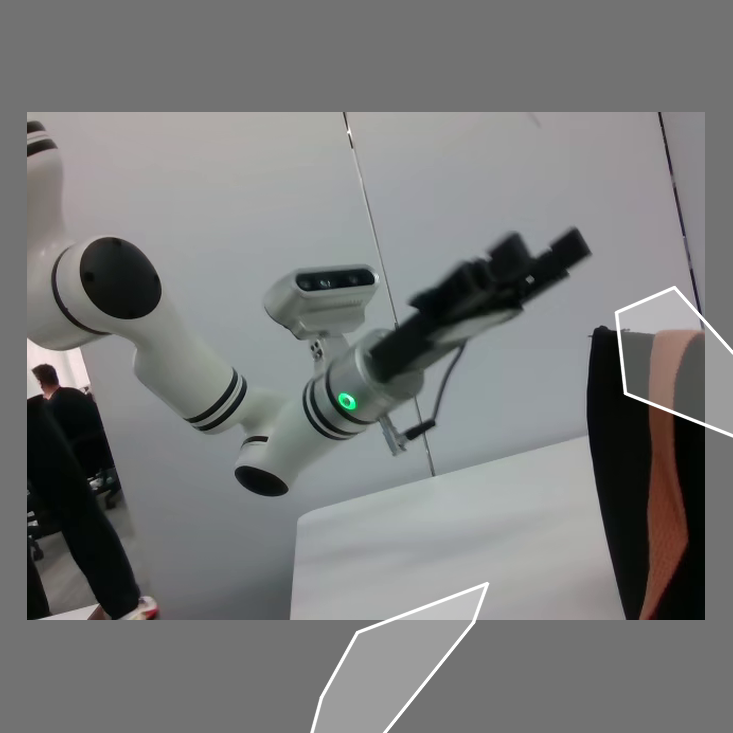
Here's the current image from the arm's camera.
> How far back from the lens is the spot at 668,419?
26.8 centimetres.
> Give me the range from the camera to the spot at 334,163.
80.1 centimetres.
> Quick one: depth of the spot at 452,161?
82.0 centimetres.
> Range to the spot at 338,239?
81.2 centimetres.
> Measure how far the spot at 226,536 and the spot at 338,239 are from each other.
40.9 centimetres.
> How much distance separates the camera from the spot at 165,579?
82.9 centimetres.
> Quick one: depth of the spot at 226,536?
83.3 centimetres.
